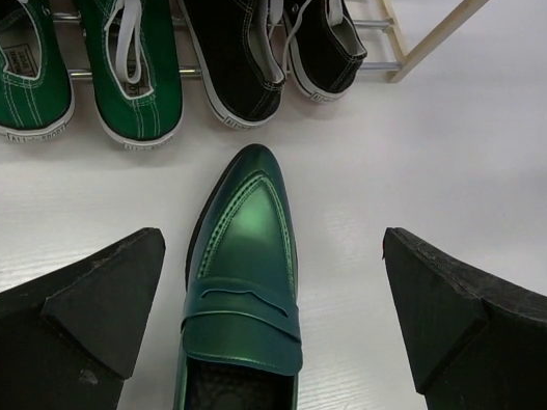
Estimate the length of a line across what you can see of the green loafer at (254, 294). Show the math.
Actual size: about 8.5 cm
Edges: (186, 286), (296, 299)
Size in the image = sqrt((296 - 186)^2 + (299 - 286)^2) = 111 px
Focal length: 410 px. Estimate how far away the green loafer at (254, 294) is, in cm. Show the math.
Depth = focal length * actual size / size in the image = 410 * 8.5 / 111 = 31.4 cm
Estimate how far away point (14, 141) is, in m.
0.334
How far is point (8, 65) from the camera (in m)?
0.287
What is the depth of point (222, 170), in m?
0.390
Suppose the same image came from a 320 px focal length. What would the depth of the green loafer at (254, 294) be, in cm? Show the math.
Depth = focal length * actual size / size in the image = 320 * 8.5 / 111 = 24.5 cm
